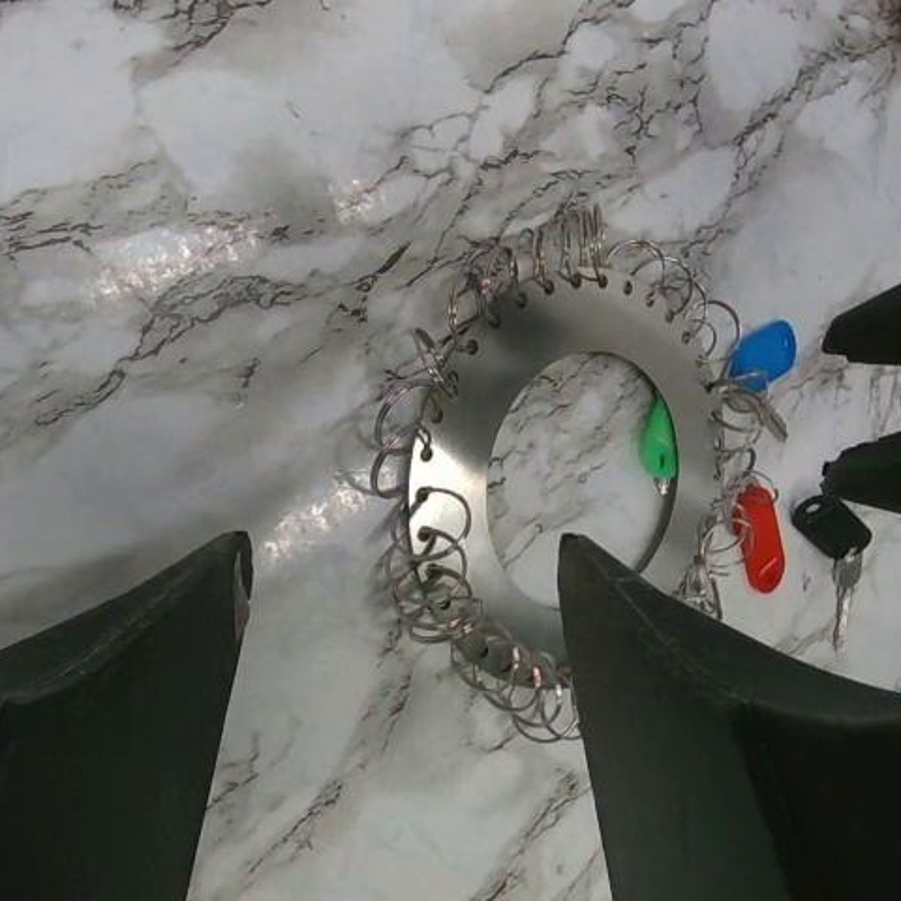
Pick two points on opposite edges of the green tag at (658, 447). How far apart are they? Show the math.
Real size ≈ 3.0 cm
Edge pixels: (658, 397), (658, 479)
Size in pixels = 479 − 397 = 82 px
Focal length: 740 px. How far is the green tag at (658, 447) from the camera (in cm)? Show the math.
Depth = focal length × real size ÷ size in pixels = 740 × 3.0 ÷ 82 = 27.1 cm
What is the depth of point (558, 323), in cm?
22.9
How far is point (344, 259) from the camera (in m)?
0.194
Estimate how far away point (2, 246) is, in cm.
15.0
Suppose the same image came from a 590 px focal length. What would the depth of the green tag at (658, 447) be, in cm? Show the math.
Depth = focal length × real size ÷ size in pixels = 590 × 3.0 ÷ 82 = 21.6 cm
